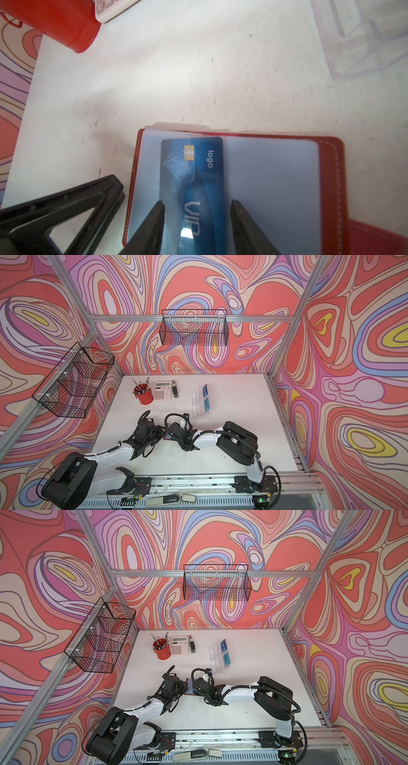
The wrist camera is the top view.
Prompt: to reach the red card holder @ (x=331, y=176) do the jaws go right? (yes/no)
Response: Yes.

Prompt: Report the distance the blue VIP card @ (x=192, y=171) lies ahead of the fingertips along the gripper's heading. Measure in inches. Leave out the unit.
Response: 0.8

